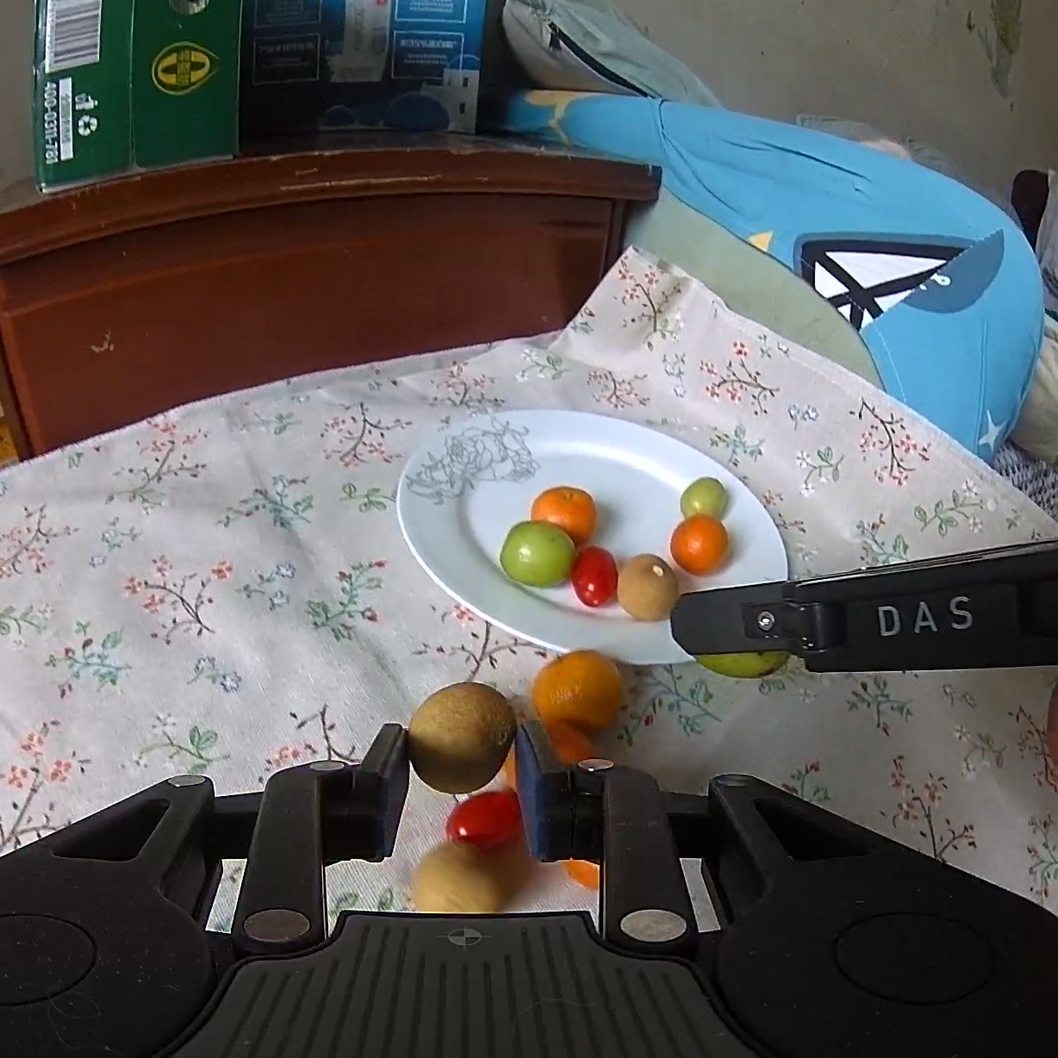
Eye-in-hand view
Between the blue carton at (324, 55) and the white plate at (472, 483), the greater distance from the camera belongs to the blue carton.
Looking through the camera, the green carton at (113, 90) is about twenty-two centimetres away.
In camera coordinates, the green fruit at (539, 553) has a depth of twenty-seven centimetres.
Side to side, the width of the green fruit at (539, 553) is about three centimetres.
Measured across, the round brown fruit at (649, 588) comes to three centimetres.
